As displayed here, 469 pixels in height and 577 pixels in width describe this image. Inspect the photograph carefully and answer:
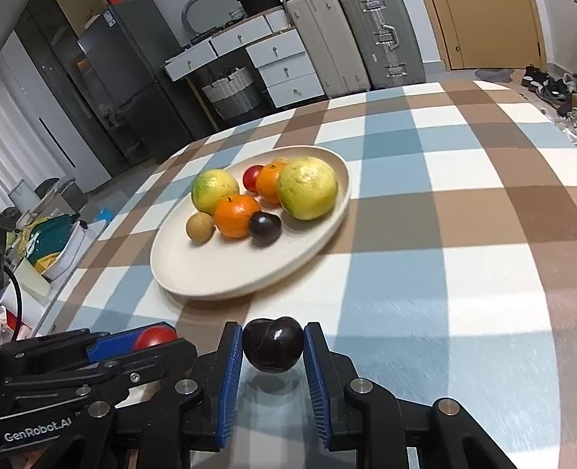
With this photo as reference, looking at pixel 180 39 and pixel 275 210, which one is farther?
pixel 180 39

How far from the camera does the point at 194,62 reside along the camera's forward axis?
5.729ft

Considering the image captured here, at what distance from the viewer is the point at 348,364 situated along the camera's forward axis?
0.304 feet

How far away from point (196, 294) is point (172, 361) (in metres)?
0.065

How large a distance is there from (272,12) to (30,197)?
1823mm

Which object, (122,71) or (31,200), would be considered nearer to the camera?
(31,200)

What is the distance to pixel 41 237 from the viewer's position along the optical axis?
700mm

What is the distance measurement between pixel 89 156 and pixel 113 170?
0.382 meters

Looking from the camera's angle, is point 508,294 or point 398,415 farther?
point 508,294

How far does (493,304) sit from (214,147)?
50.9 centimetres

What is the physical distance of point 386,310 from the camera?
0.529 feet

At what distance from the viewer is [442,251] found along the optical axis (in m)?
0.176

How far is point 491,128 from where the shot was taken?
26.0 cm

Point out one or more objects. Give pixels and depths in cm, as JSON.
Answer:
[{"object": "dark plum", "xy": [273, 345], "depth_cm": 11.4}, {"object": "plate", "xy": [209, 278], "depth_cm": 23.7}]

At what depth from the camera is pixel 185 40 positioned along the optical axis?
209.8 cm

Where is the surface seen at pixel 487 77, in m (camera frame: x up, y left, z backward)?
(1.175, -1.448, -1.528)

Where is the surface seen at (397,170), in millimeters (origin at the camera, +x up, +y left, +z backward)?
(61, -103, -258)

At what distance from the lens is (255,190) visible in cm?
30.1
